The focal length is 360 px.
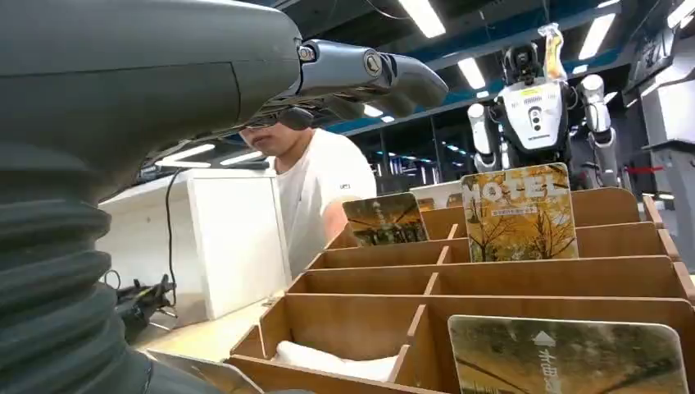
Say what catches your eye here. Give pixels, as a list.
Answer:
- box (492,283)
- yellow tree card (519,212)
- darker card (385,218)

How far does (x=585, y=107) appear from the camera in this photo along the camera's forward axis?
5.996 ft
